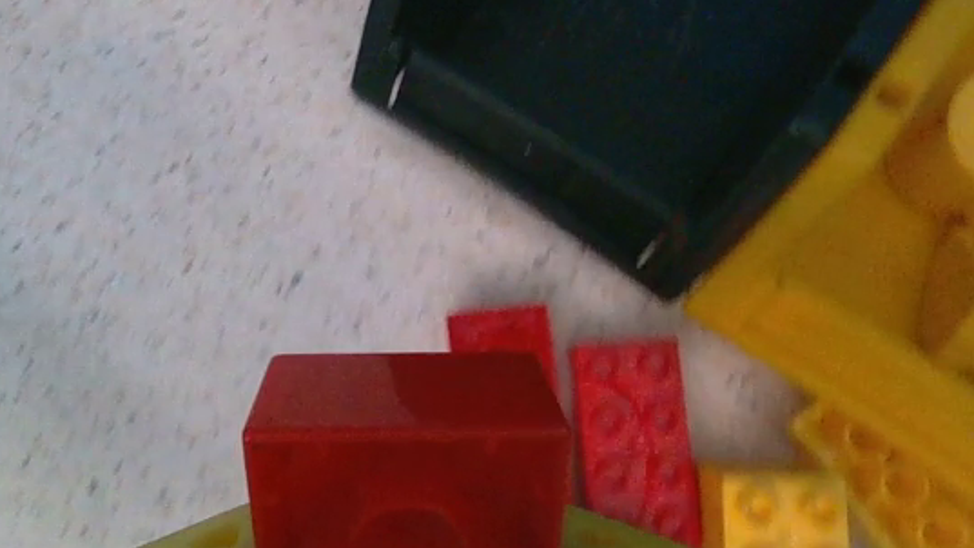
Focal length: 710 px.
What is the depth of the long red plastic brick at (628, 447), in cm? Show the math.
Actual span ~ 3.2 cm
Endpoints: (581, 453), (687, 440)
Span in the image = sqrt((687 - 581)**2 + (453 - 440)**2) = 107 px
Depth = focal length * actual span / span in the image = 710 * 3.2 / 107 = 21.2 cm
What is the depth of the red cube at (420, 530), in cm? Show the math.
Actual span ~ 2.7 cm
Endpoints: (254, 530), (559, 530)
Span in the image = 559 - 254 = 305 px
Depth = focal length * actual span / span in the image = 710 * 2.7 / 305 = 6.3 cm
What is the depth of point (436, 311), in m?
0.246
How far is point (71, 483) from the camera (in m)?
0.256
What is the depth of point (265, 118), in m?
0.262
